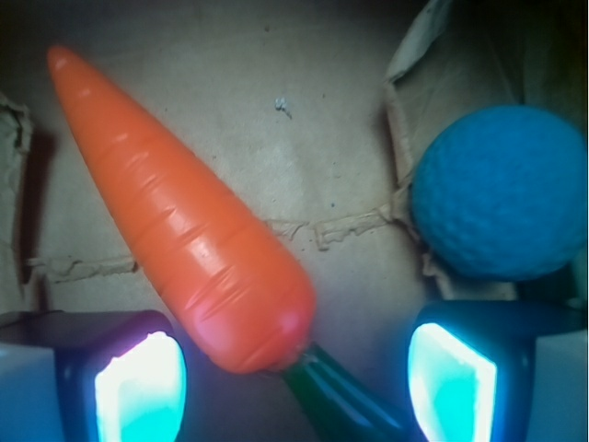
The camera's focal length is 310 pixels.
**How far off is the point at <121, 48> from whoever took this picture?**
The point at <121, 48> sits about 3.3 inches away.

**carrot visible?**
yes

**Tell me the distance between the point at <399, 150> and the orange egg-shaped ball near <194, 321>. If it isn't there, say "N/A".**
N/A

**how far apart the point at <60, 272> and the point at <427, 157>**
I'd say 3.7 inches.

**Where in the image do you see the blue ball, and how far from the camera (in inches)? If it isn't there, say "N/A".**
<502, 189>, 2.1 inches

